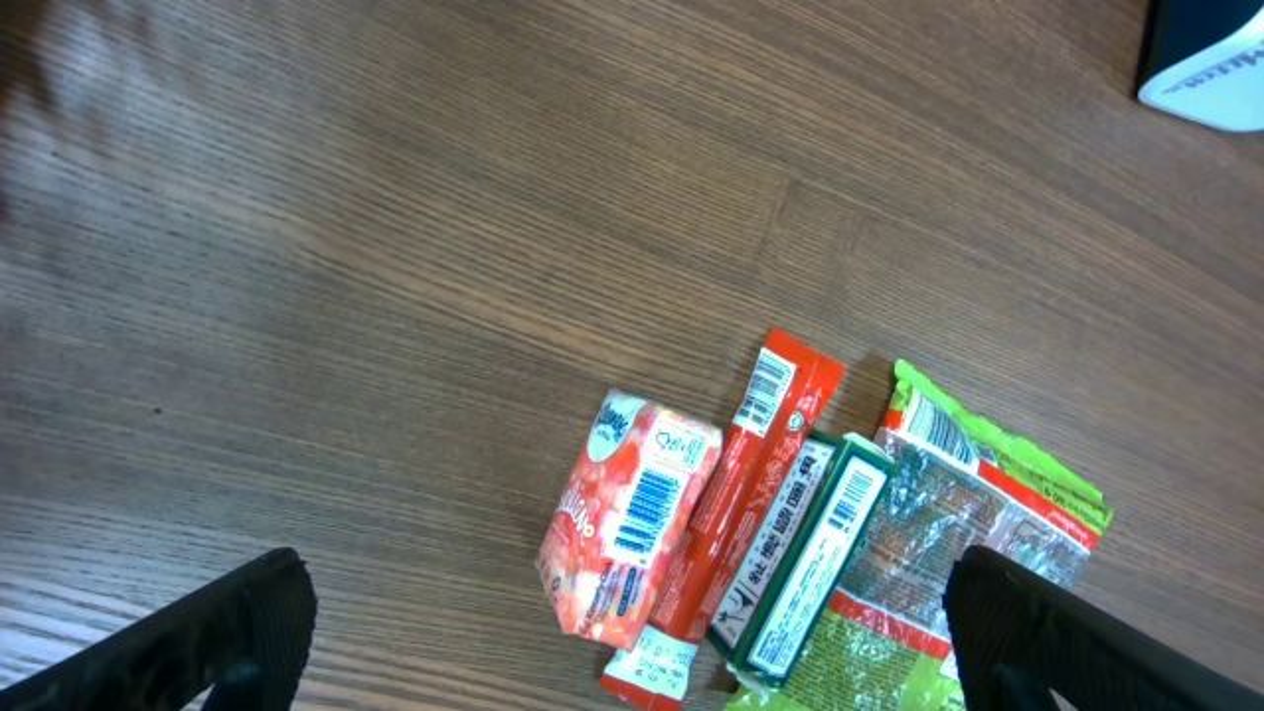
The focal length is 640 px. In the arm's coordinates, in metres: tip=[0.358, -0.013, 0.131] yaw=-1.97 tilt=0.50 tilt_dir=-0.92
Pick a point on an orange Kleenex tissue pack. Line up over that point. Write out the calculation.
Orange Kleenex tissue pack: at (623, 524)
Spot straight below the gripper: (526, 436)
Offset right in the picture ≈ 0.023 m
Offset up in the picture ≈ -0.019 m
Picture right, in the arm's axes = (cos(yaw), sin(yaw)) = (cos(-1.97), sin(-1.97)) = (-0.389, -0.921)
Picture up, in the arm's axes = (-sin(yaw), cos(yaw)) = (0.921, -0.389)
Move = offset right · picture right + offset up · picture up = 0.023 · (-0.389, -0.921) + (-0.019) · (0.921, -0.389) = (-0.026, -0.014) m
New position = tip + move = (0.358, -0.013) + (-0.026, -0.014) = (0.332, -0.027) m
Length of the move = √((-0.026)² + (-0.014)²) = 0.030 m
Already lined up (within 0.02 m)? 0.030 ≥ 0.02, so no
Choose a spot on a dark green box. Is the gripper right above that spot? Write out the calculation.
Dark green box: at (802, 553)
Spot straight below the gripper: (526, 436)
Offset right in the picture ≈ 0.095 m
Offset up in the picture ≈ -0.040 m
Picture right, in the arm's axes = (cos(yaw), sin(yaw)) = (cos(-1.97), sin(-1.97)) = (-0.389, -0.921)
Picture up, in the arm's axes = (-sin(yaw), cos(yaw)) = (0.921, -0.389)
Move = offset right · picture right + offset up · picture up = 0.095 · (-0.389, -0.921) + (-0.040) · (0.921, -0.389) = (-0.074, -0.072) m
New position = tip + move = (0.358, -0.013) + (-0.074, -0.072) = (0.284, -0.085) m
Length of the move = √((-0.074)² + (-0.072)²) = 0.103 m
Lined up (within 0.02 m)? 0.103 ≥ 0.02, so no
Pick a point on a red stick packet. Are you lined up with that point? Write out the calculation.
Red stick packet: at (731, 516)
Spot straight below the gripper: (526, 436)
Offset right in the picture ≈ 0.077 m
Offset up in the picture ≈ -0.031 m
Picture right, in the arm's axes = (cos(yaw), sin(yaw)) = (cos(-1.97), sin(-1.97)) = (-0.389, -0.921)
Picture up, in the arm's axes = (-sin(yaw), cos(yaw)) = (0.921, -0.389)
Move = offset right · picture right + offset up · picture up = 0.077 · (-0.389, -0.921) + (-0.031) · (0.921, -0.389) = (-0.059, -0.059) m
New position = tip + move = (0.358, -0.013) + (-0.059, -0.059) = (0.299, -0.072) m
Length of the move = √((-0.059)² + (-0.059)²) = 0.083 m
Lined up (within 0.02 m)? 0.083 ≥ 0.02, so no
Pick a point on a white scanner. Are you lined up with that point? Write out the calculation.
White scanner: at (1207, 72)
Spot straight below the gripper: (526, 436)
Offset right in the picture ≈ 0.286 m
Offset up in the picture ≈ 0.154 m
Picture right, in the arm's axes = (cos(yaw), sin(yaw)) = (cos(-1.97), sin(-1.97)) = (-0.389, -0.921)
Picture up, in the arm's axes = (-sin(yaw), cos(yaw)) = (0.921, -0.389)
Move = offset right · picture right + offset up · picture up = 0.286 · (-0.389, -0.921) + 0.154 · (0.921, -0.389) = (0.031, -0.323) m
New position = tip + move = (0.358, -0.013) + (0.031, -0.323) = (0.389, -0.336) m
Length of the move = √(0.031² + (-0.323)²) = 0.324 m
Lined up (within 0.02 m)? 0.324 ≥ 0.02, so no
